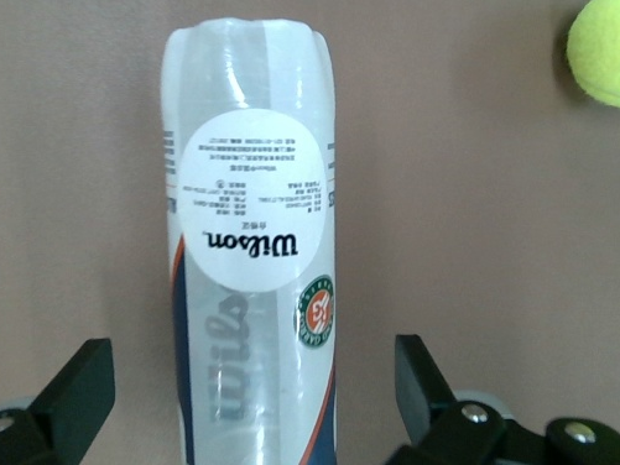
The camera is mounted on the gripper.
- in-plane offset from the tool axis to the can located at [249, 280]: Left: 0.1 in; up: 0.6 in.
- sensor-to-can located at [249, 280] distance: 7.3 in.
